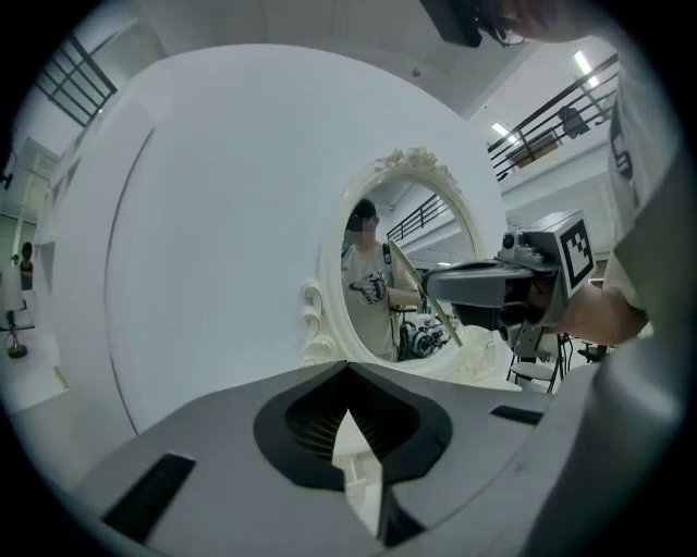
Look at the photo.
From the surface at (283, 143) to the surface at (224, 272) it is 416 mm.
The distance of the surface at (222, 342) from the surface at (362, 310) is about 384 mm.
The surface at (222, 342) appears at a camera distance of 358 mm.
